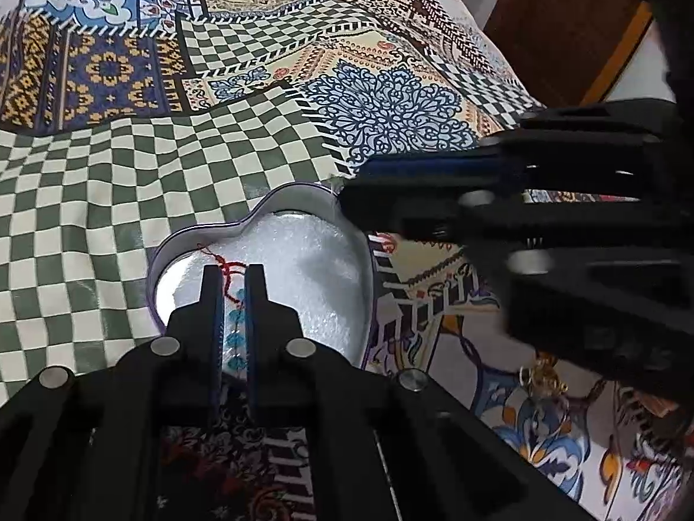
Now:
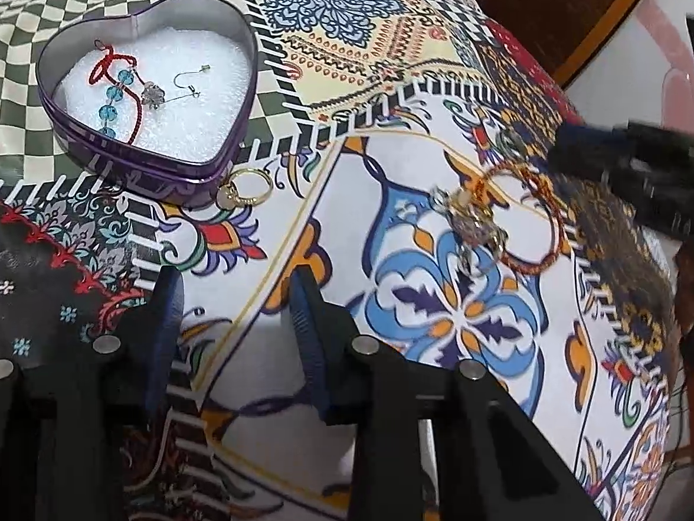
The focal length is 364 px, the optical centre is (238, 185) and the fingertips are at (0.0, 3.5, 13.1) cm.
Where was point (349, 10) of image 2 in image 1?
[426, 150]
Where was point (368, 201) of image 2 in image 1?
[466, 385]
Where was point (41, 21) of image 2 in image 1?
[113, 189]
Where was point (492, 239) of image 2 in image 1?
[556, 394]
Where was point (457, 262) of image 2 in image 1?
[530, 424]
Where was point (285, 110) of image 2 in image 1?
[386, 291]
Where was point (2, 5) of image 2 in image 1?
[57, 156]
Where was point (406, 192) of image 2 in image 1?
[497, 375]
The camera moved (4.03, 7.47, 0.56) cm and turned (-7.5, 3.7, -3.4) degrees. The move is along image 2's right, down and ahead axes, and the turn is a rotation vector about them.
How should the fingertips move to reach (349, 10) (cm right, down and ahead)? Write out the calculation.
Same point in image 1: (426, 150)
Lens distortion: too large to triangulate
Estimated depth: about 22.5 cm
Right of the camera: about 7.8 cm
Down from the camera: about -12.2 cm
Offset = (right, down, depth) - fingertips = (7.8, -12.2, 22.5) - (0.0, 3.5, 13.1) = (7.8, -15.7, 9.4) cm
Between the fingers? no
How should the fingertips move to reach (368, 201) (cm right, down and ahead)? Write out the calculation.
Same point in image 1: (466, 385)
Lens distortion: too large to triangulate
Estimated depth: about 13.6 cm
Right of the camera: about 5.1 cm
Down from the camera: about 0.6 cm
Offset = (right, down, depth) - fingertips = (5.1, 0.6, 13.6) - (0.0, 3.5, 13.1) = (5.1, -2.9, 0.5) cm
Between the fingers? no
